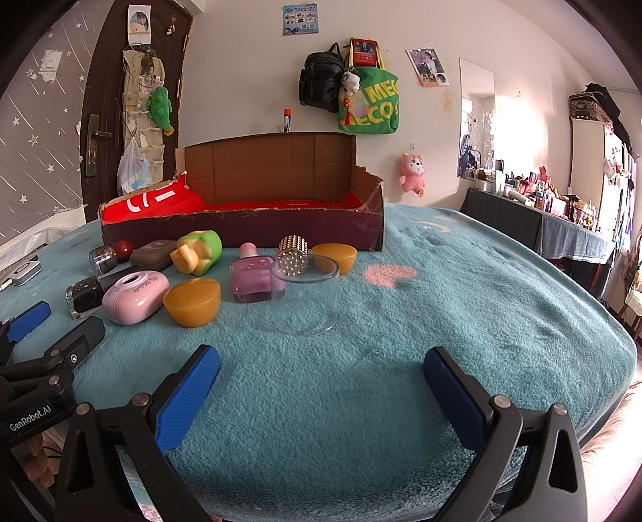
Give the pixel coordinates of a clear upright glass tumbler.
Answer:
(305, 299)

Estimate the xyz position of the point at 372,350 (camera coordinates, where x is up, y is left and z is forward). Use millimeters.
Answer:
(-36, -25, 118)

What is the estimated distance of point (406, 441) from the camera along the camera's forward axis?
0.237ft

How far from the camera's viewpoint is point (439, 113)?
1.10 meters

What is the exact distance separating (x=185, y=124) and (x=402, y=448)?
1.68 metres

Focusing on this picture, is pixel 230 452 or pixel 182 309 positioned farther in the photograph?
pixel 182 309

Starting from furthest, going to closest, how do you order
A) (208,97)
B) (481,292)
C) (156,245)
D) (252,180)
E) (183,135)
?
1. (183,135)
2. (208,97)
3. (252,180)
4. (156,245)
5. (481,292)

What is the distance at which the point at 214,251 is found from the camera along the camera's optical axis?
18.8 cm

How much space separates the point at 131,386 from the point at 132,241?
0.23 m

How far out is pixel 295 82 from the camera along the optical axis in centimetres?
103.8

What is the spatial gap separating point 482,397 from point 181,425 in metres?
0.10

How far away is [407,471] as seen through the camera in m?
0.06

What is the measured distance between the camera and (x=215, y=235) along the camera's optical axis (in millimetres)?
194

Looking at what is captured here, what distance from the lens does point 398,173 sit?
4.207ft

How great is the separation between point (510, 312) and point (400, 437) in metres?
0.14

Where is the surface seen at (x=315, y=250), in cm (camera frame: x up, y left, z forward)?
(2.2, 0.5, 19.6)

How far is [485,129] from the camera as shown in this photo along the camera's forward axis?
1.12 meters

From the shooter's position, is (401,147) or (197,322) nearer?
(197,322)
